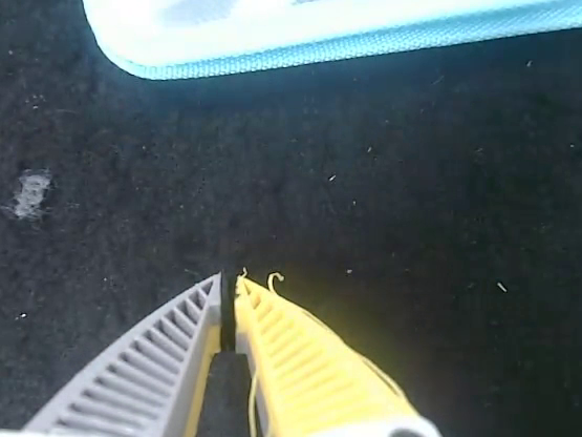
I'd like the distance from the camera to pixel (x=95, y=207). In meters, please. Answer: Roughly 0.148 meters from the viewpoint.
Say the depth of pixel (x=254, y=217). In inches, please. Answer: Looks like 5.7 inches.
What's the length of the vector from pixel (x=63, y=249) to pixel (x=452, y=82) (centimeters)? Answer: I get 13.1 centimeters.
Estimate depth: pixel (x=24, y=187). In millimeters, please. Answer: The camera is 149 millimeters from pixel (x=24, y=187).
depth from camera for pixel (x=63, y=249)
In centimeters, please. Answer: Roughly 14.6 centimeters from the viewpoint.
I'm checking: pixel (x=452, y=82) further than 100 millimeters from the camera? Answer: yes
